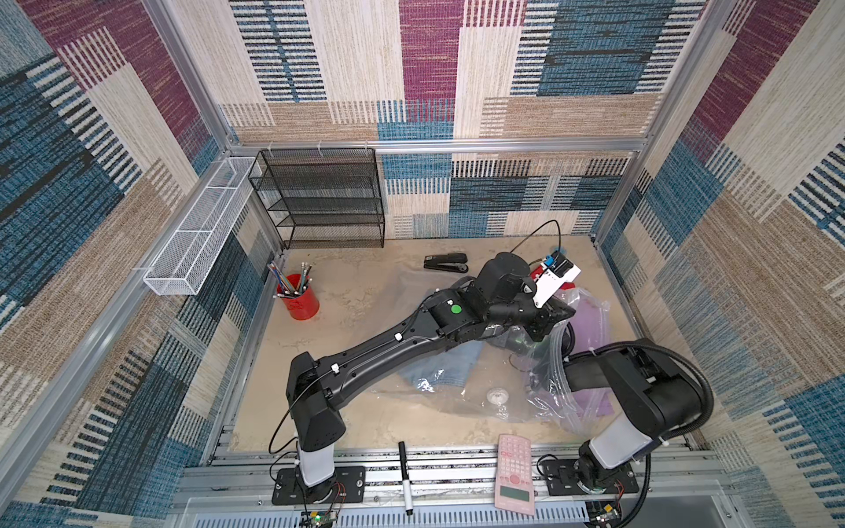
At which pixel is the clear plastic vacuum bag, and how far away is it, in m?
(508, 372), 0.797 m
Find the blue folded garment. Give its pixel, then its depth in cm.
(451, 367), 81.0 cm
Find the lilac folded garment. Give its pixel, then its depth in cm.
(593, 326), 77.3 cm
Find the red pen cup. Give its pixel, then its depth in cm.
(304, 306), 98.3 cm
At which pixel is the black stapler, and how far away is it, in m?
(435, 262), 1.127 m
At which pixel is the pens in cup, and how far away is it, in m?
(288, 292), 0.892 m
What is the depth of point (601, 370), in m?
0.527
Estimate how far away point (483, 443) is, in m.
0.805
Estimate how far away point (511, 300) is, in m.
0.525
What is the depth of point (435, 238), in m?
1.259
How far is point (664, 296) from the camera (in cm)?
93.7
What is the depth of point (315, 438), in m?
0.435
